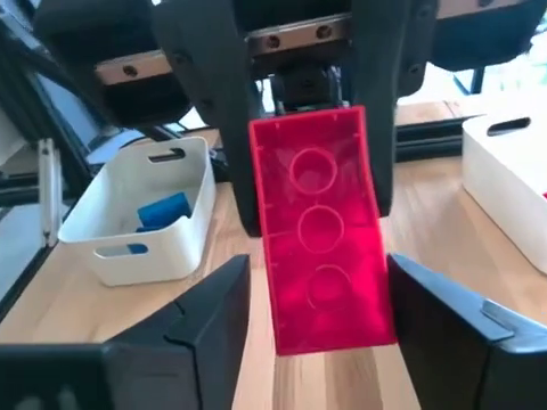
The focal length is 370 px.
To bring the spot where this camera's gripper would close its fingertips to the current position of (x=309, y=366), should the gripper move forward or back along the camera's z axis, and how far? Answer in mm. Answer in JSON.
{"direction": "forward", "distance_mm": 207}

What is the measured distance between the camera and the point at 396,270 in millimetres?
93

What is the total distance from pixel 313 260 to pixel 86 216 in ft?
1.315

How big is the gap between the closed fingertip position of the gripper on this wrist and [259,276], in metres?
0.306

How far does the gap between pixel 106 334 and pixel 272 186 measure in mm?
353

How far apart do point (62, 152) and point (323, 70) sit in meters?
0.513

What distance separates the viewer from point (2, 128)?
2804 millimetres

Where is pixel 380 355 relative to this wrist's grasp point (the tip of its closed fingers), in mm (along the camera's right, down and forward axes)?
(77, 111, 203)

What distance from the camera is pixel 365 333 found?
3.84 inches

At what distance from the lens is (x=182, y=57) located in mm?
127

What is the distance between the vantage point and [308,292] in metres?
0.100

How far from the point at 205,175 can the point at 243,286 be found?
1.316ft

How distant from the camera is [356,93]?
112 millimetres

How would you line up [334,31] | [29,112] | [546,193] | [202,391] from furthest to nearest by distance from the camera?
1. [29,112]
2. [546,193]
3. [334,31]
4. [202,391]

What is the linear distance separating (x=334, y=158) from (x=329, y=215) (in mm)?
16

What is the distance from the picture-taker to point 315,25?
12.3 centimetres

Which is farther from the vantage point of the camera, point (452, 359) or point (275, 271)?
point (275, 271)

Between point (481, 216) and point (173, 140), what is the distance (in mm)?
409

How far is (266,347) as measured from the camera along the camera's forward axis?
13.28 inches

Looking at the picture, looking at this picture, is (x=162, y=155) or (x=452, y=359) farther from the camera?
(x=162, y=155)

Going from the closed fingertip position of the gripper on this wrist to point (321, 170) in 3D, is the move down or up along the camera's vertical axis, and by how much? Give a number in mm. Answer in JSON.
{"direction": "up", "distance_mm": 29}

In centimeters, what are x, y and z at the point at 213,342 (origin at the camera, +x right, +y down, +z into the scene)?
(-1.1, 2.5, 6.8)

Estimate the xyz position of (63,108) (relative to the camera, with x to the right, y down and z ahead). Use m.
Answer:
(-0.292, -0.134, 0.520)

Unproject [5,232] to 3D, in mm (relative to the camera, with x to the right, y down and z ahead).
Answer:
(-1325, 138, 1853)

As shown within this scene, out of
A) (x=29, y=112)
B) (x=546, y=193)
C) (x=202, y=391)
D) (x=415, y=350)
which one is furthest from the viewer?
(x=29, y=112)

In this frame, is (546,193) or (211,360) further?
(546,193)

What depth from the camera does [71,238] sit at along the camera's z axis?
0.394m
